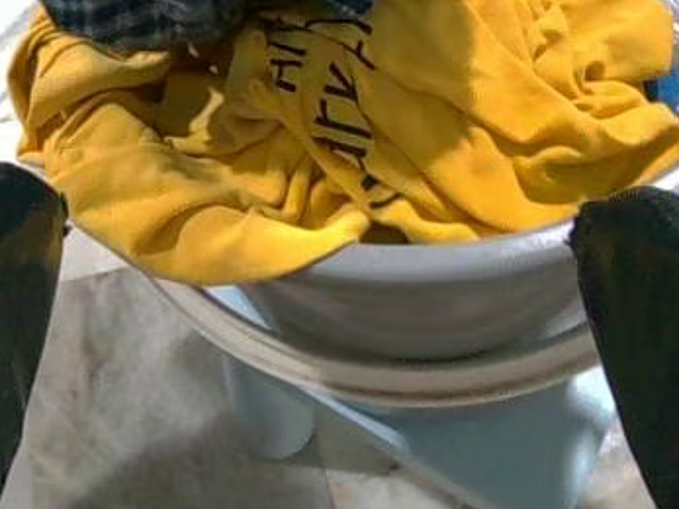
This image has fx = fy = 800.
Which lies at the greater depth: the surface at x=417, y=361 or the surface at x=599, y=143?
1) the surface at x=599, y=143
2) the surface at x=417, y=361
2
Given the surface at x=202, y=34 and the surface at x=589, y=461, return the one closer to the camera.
1) the surface at x=589, y=461
2) the surface at x=202, y=34
2
Depth to the surface at x=61, y=153, please.
1) 50 centimeters
2) 77 centimeters
3) 33 centimeters
3
What depth does the camera see the surface at x=662, y=0 at?
1) 74 centimeters
2) 8 centimeters
3) 16 centimeters
4) 35 centimeters
4
How far does the surface at x=298, y=220 lie from the point of view of this shot?
1) 60 centimeters
2) 30 centimeters
2
how far between the surface at x=589, y=461 and the surface at x=61, y=153
1) 41 centimeters
2) 66 centimeters
3) 25 centimeters
1
How far from the surface at x=417, y=361 is the surface at x=662, y=0?
1) 9 centimeters
2) 5 centimeters
3) 19 centimeters
3
Tell me the distance between the surface at x=298, y=220 and the surface at x=202, y=34.
1) 6 centimeters
2) 8 centimeters
3) 12 centimeters
2
